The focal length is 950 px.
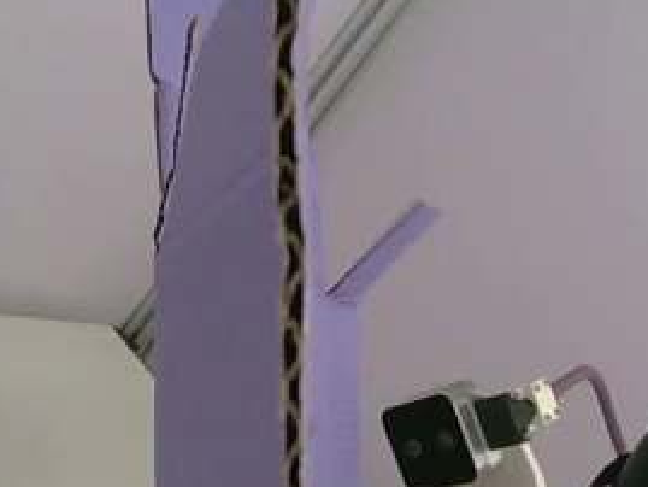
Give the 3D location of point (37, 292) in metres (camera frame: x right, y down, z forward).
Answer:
(-0.264, 0.046, 0.858)

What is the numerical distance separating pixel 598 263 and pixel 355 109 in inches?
10.89

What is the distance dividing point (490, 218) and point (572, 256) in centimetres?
8.2

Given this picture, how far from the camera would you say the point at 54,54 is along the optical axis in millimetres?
671

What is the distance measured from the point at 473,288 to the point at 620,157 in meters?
0.166

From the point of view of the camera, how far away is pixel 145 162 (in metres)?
0.823

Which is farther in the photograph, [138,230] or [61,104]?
[138,230]

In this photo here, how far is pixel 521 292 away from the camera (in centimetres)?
84.3

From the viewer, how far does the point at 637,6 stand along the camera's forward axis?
80.3cm

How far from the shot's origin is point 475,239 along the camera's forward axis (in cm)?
86.7

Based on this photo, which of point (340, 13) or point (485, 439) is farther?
point (340, 13)

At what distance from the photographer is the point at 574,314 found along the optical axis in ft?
2.684

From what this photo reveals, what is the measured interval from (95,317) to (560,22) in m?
0.515

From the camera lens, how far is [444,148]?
2.906 feet

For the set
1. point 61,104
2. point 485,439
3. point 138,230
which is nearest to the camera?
point 485,439

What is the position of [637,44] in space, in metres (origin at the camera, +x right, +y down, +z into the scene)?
(0.252, -0.158, 0.802)

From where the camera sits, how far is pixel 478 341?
86.1 centimetres
